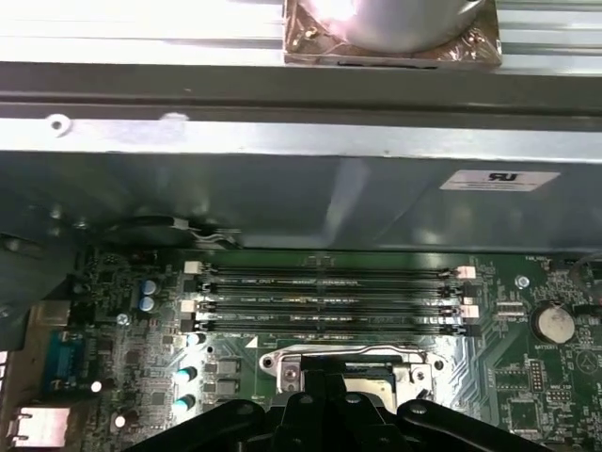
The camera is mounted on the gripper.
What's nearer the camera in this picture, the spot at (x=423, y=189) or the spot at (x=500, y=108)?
The spot at (x=500, y=108)
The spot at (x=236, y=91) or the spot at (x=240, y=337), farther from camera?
The spot at (x=240, y=337)
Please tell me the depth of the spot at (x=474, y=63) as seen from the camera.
10.4 in
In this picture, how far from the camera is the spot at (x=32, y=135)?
2.8 in
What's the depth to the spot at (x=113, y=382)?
7.9 in
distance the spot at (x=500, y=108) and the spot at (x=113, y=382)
8.6 in
